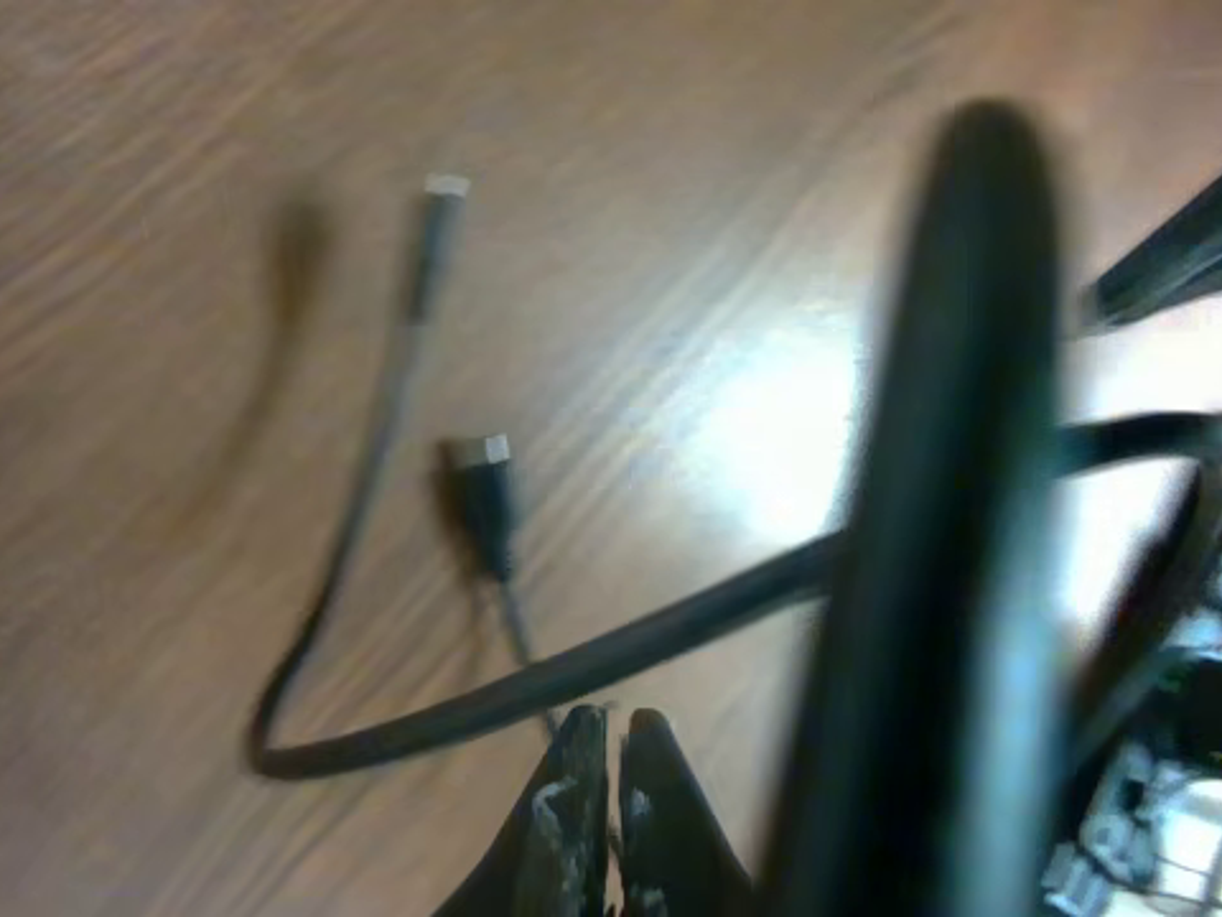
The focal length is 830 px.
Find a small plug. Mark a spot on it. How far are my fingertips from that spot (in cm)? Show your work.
Where the fingertips would meet: pixel (622, 752), depth ≈ 9.5 cm
Small plug: pixel (484, 497), depth ≈ 29.5 cm
Ahead = object depth - fingertip depth = 29.5 - 9.5 = 20.0 cm
Right of the fingertips ≈ -5.1 cm
Down from the fingertips ≈ -2.0 cm
Total distance = √(ahead² + right² + down²) = √(20.0² + (-5.1)² + (-2.0)²) = 20.7 cm
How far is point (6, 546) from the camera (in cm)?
23.2
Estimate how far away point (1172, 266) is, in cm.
11.5
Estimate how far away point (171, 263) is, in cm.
25.1
